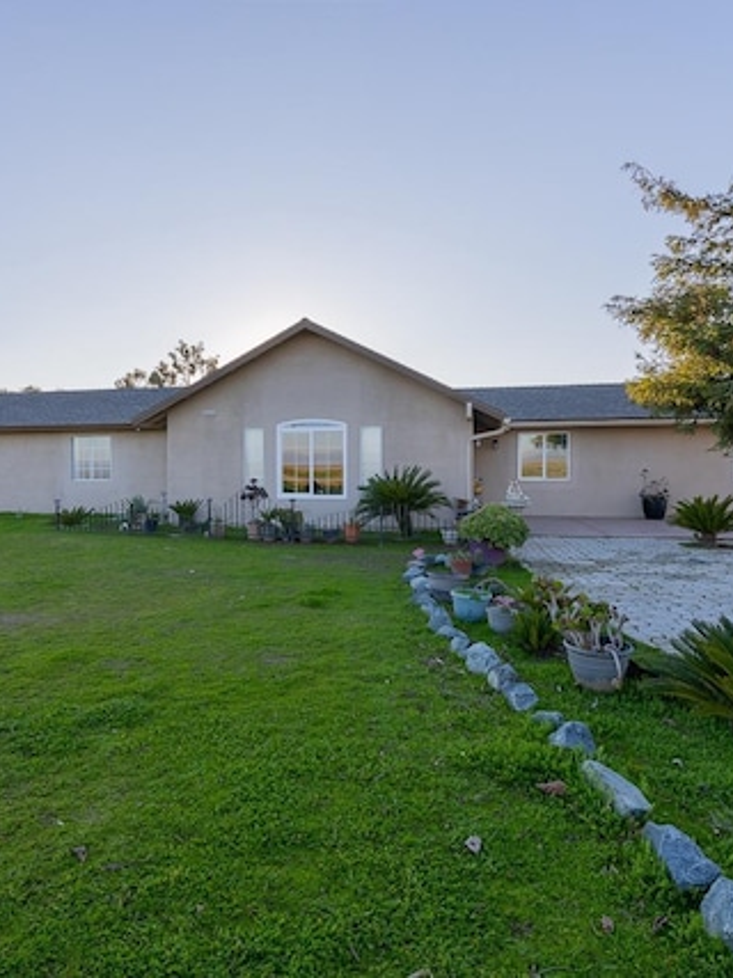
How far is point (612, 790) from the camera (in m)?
2.70
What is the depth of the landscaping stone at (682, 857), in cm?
223.4
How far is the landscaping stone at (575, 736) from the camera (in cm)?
323.2
